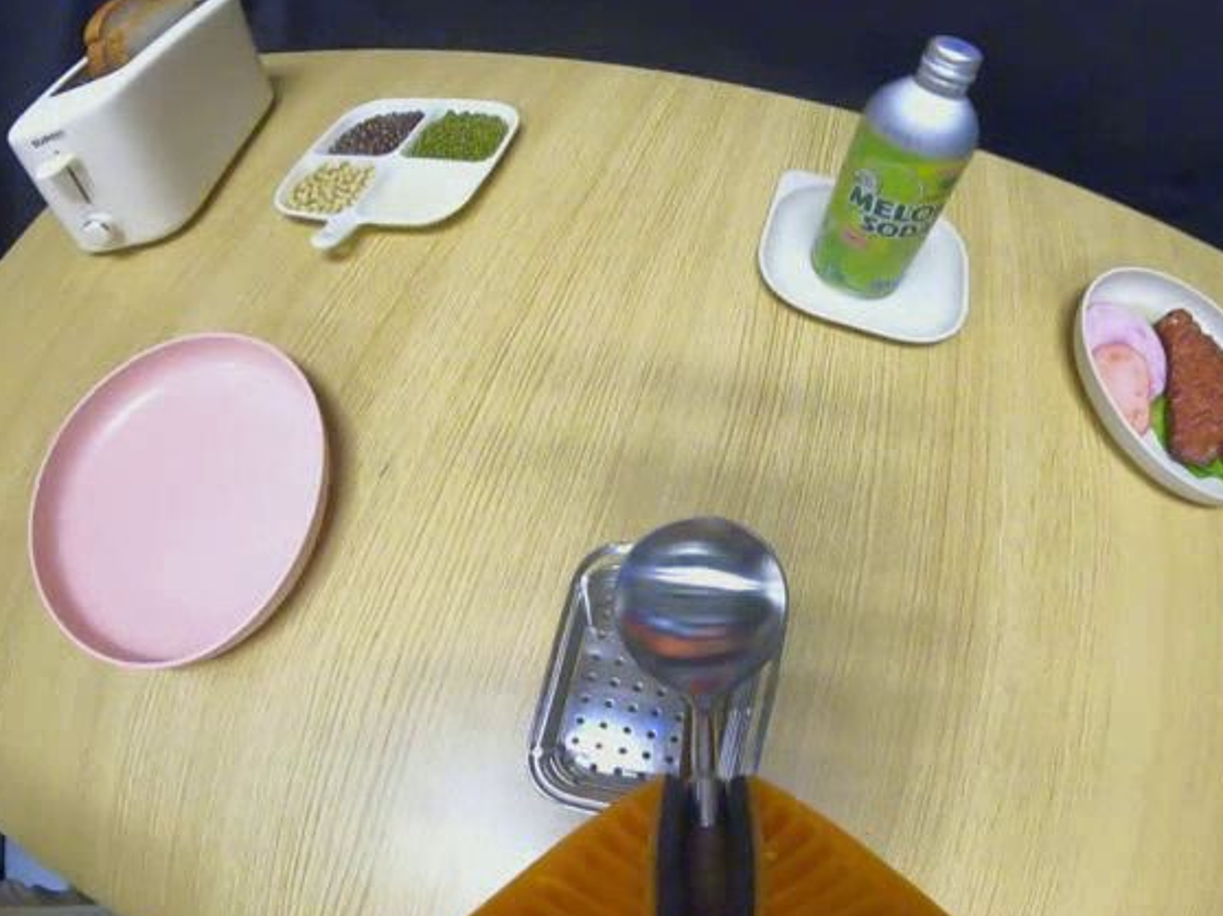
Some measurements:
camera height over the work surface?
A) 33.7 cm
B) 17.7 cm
A
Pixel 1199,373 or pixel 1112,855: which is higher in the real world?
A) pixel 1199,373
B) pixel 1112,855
A
